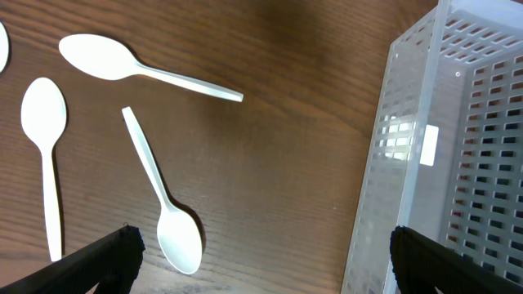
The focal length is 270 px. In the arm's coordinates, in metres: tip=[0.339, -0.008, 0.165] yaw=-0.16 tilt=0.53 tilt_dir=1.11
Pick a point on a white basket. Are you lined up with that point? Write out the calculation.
White basket: pixel (444, 189)
Spot straight below the gripper: (232, 188)
Offset right in the image ≈ 0.241 m
Offset up in the image ≈ -0.003 m
Image right, in the arm's axes = (cos(yaw), sin(yaw)) = (cos(-0.16), sin(-0.16)) = (0.987, -0.159)
Image up, in the arm's axes = (-sin(yaw), cos(yaw)) = (0.159, 0.987)
Move = offset right × image right + offset up × image up = 0.241 × (0.987, -0.159) + (-0.003) × (0.159, 0.987) = (0.237, -0.041) m
Goal = tip + move = (0.339, -0.008) + (0.237, -0.041) = (0.576, -0.049) m
Distance to move = √(0.237² + (-0.041)²) = 0.241 m
Lined up (within 0.02 m)? 0.241 ≥ 0.02, so no
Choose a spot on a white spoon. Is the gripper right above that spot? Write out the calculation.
White spoon: pixel (44, 113)
Spot straight below the gripper: (232, 188)
Offset right in the image ≈ -0.176 m
Offset up in the image ≈ 0.072 m
Image right, in the arm's axes = (cos(yaw), sin(yaw)) = (cos(-0.16), sin(-0.16)) = (0.987, -0.159)
Image up, in the arm's axes = (-sin(yaw), cos(yaw)) = (0.159, 0.987)
Move = offset right × image right + offset up × image up = -0.176 × (0.987, -0.159) + 0.072 × (0.159, 0.987) = (-0.162, 0.099) m
Goal = tip + move = (0.339, -0.008) + (-0.162, 0.099) = (0.177, 0.091) m
Distance to move = √((-0.162)² + 0.099²) = 0.190 m
Lined up (within 0.02 m)? 0.190 ≥ 0.02, so no
